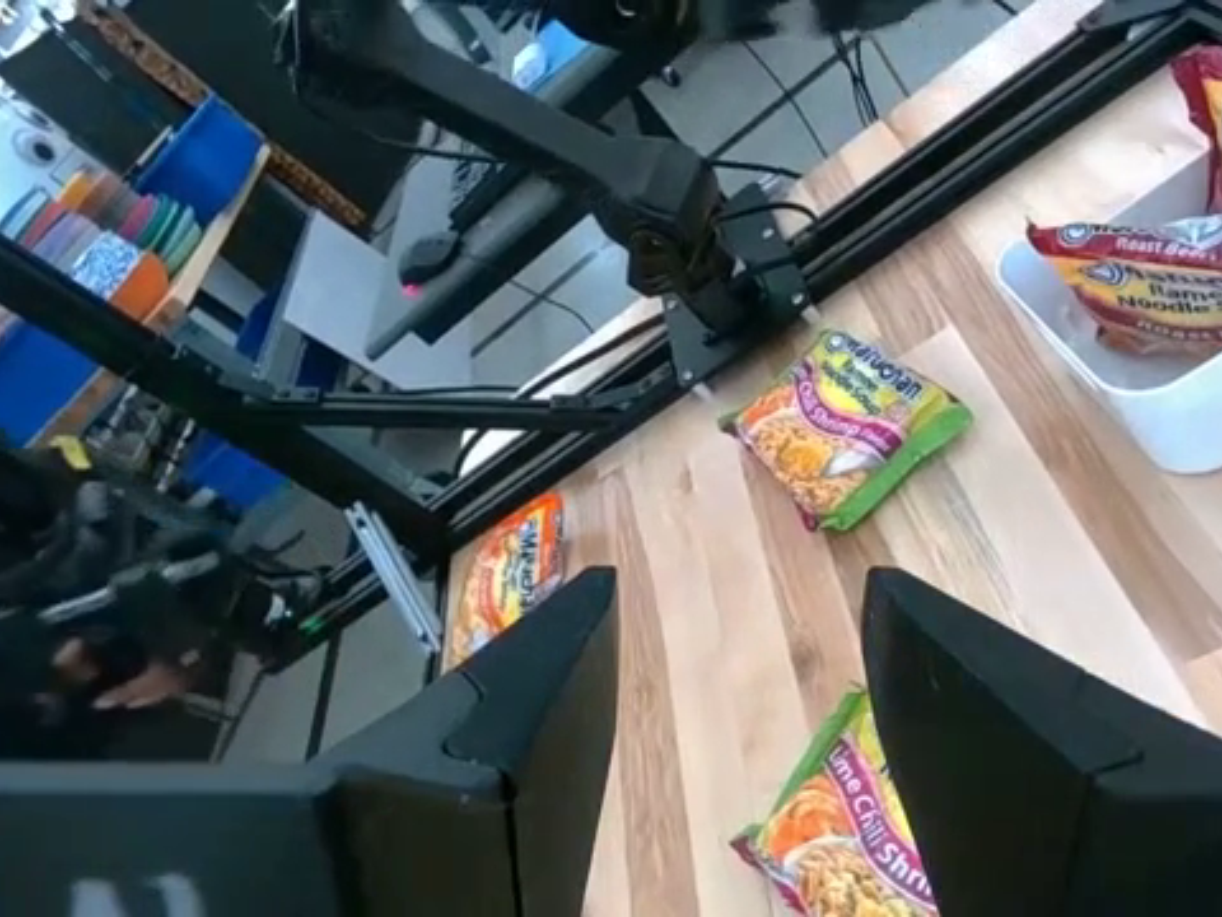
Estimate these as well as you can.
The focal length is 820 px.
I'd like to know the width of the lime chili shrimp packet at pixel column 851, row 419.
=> The lime chili shrimp packet at pixel column 851, row 419 has a width of 10.6 centimetres.
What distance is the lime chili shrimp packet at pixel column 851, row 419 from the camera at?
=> Along the camera's viewing axis, the lime chili shrimp packet at pixel column 851, row 419 is 52.2 centimetres out.
